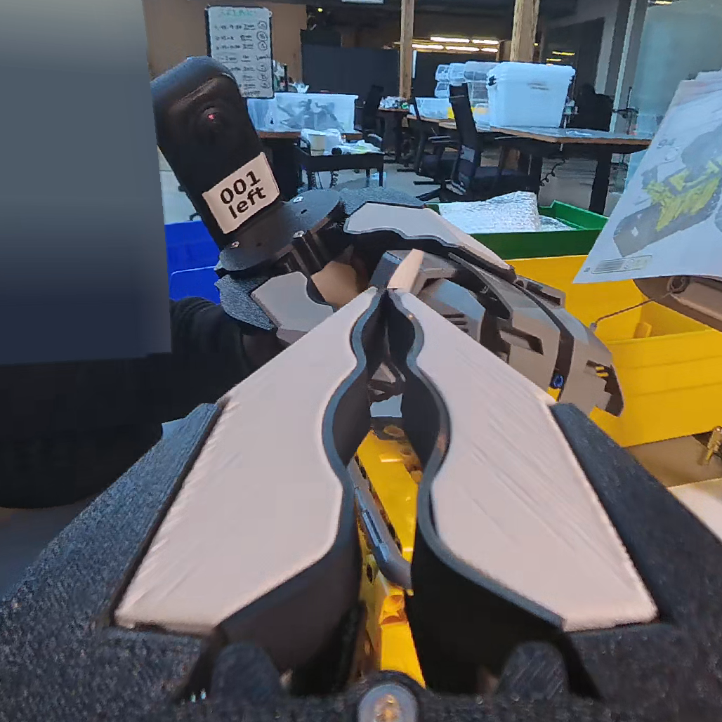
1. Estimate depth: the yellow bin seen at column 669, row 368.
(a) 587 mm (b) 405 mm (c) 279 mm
b
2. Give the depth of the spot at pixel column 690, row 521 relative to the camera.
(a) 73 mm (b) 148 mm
a
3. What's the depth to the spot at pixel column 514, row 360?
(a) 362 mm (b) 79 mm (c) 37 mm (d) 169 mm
d
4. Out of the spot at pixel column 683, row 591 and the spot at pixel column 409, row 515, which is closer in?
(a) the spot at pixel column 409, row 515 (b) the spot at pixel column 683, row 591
b
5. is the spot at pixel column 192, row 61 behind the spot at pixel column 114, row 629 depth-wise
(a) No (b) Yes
b
